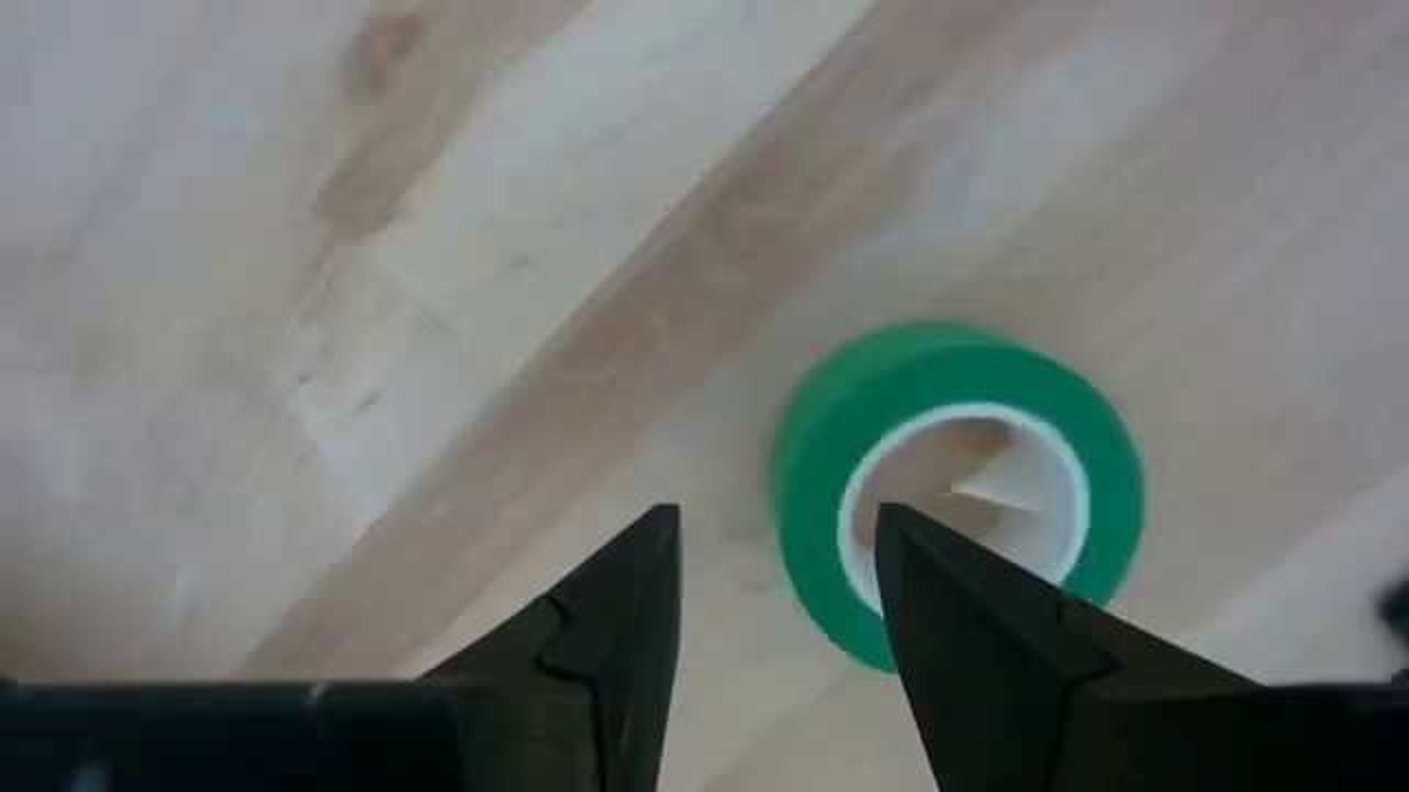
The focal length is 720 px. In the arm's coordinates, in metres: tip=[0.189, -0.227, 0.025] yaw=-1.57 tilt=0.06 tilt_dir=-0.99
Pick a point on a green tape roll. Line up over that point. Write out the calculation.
Green tape roll: at (958, 496)
Spot straight below the gripper: (766, 492)
Offset right in the image ≈ 0.041 m
Offset up in the image ≈ -0.008 m
Image right, in the arm's axes = (cos(yaw), sin(yaw)) = (cos(-1.57), sin(-1.57)) = (0.001, -1.000)
Image up, in the arm's axes = (-sin(yaw), cos(yaw)) = (1.000, 0.001)
Move = offset right × image right + offset up × image up = 0.041 × (0.001, -1.000) + (-0.008) × (1.000, 0.001) = (-0.008, -0.041) m
Goal = tip + move = (0.189, -0.227) + (-0.008, -0.041) = (0.181, -0.268) m
Length of the move = √((-0.008)² + (-0.041)²) = 0.042 m
Lined up to begin with (within 0.02 m)? 0.042 ≥ 0.02, so no
